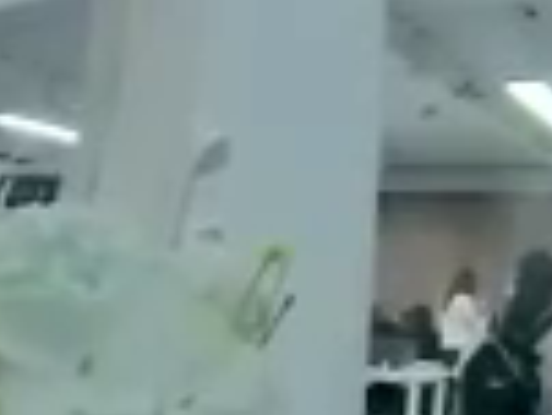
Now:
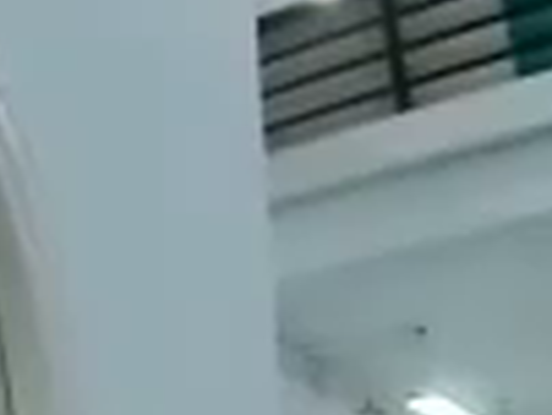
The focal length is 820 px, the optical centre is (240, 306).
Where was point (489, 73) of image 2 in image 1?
out of view
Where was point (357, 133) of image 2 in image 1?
out of view
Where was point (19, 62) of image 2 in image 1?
out of view
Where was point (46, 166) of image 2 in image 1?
out of view
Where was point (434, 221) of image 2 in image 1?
out of view
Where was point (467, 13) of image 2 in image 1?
out of view
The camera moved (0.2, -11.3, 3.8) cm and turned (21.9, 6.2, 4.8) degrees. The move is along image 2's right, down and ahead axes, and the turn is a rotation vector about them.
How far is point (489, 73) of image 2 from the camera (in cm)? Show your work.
In image 1: out of view, so can't triangulate
Estimated depth ≈ 308.2 cm
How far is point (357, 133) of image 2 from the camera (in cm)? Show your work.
In image 1: out of view, so can't triangulate
Estimated depth ≈ 306.1 cm
